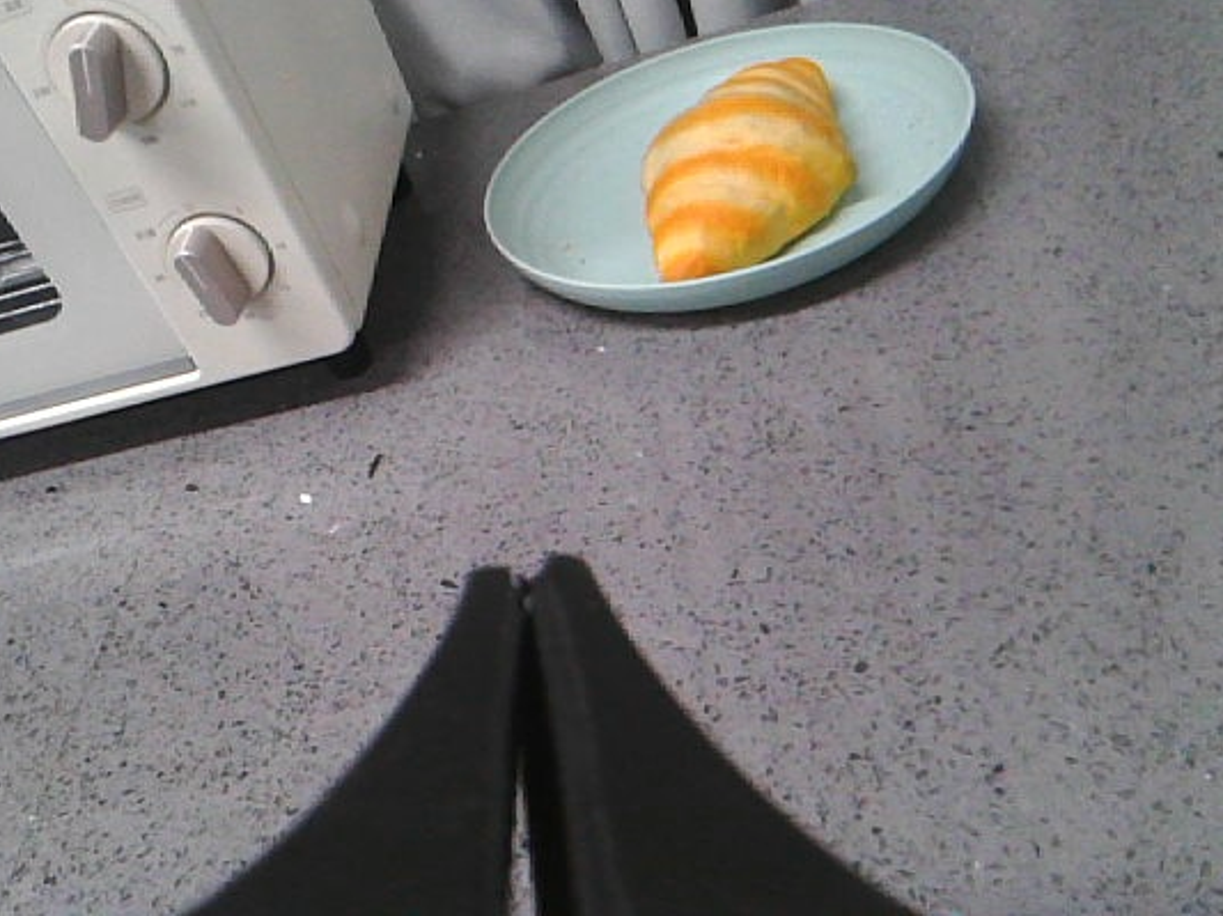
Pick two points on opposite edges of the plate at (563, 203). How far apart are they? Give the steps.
True size ≈ 19.6 cm
Edges: (492, 237), (973, 100)
Size in pixels = √((973 - 492)² + (237 - 100)²) = 500 px
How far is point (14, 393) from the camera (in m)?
0.44
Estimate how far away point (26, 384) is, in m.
0.44
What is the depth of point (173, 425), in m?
0.47
